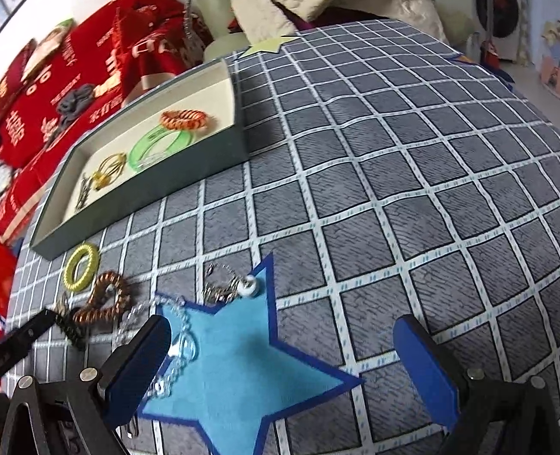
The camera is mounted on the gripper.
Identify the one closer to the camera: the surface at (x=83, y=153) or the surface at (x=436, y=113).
the surface at (x=436, y=113)
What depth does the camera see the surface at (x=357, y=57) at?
27.7 cm
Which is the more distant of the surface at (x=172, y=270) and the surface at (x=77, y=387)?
the surface at (x=172, y=270)
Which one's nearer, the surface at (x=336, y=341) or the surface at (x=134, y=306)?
the surface at (x=336, y=341)
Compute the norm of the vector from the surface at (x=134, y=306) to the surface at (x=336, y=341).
14.0 cm
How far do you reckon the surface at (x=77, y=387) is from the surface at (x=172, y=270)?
12.3 cm
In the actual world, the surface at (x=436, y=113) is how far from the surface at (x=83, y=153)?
49.4 cm
